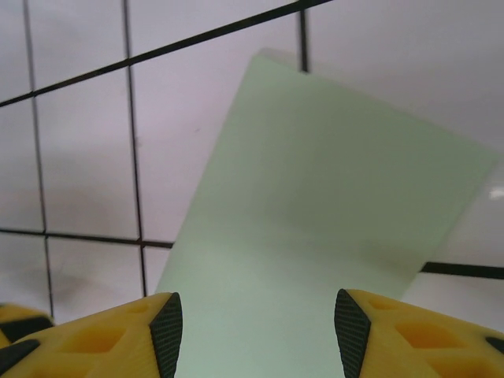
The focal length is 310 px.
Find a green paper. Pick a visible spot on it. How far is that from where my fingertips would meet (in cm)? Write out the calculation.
Where the fingertips would meet: pixel (258, 307), depth ≈ 9.3 cm
Green paper: pixel (329, 192), depth ≈ 12.1 cm
Ahead = object depth - fingertip depth = 12.1 - 9.3 = 2.8 cm
Right of the fingertips ≈ 2.8 cm
Down from the fingertips ≈ -3.4 cm
Straight-line distance = sqrt(ahead^2 + right^2 + down^2) = sqrt(2.8^2 + 2.8^2 + (-3.4)^2) = 5.2 cm
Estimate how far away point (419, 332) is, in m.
0.07
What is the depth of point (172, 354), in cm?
8.6
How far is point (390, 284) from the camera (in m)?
0.11
